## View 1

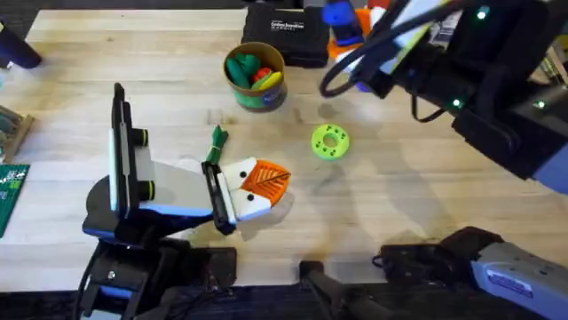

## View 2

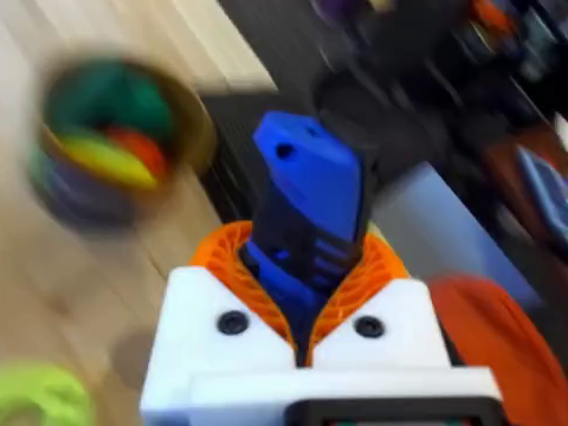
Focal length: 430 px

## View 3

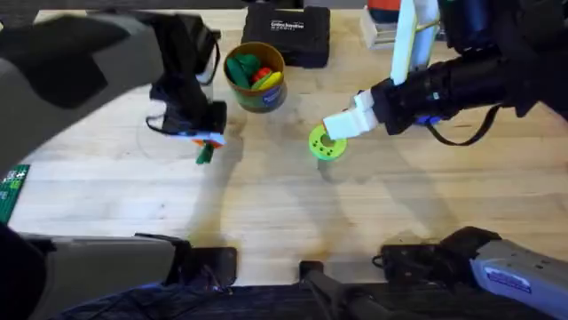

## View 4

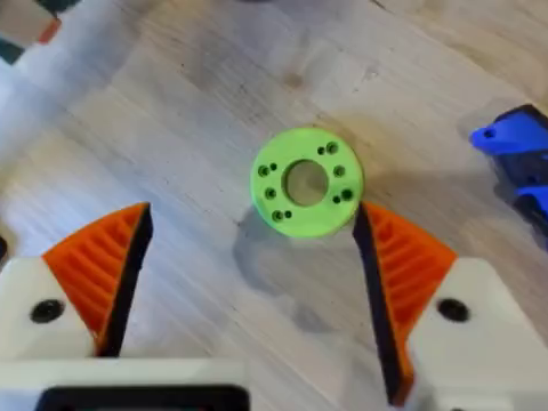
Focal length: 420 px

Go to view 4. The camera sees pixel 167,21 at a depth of 36.8 cm.
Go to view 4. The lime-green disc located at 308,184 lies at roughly 34.7 cm from the camera.
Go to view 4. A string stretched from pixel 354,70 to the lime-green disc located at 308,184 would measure 9.9 cm.
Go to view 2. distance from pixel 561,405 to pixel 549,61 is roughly 265.3 cm
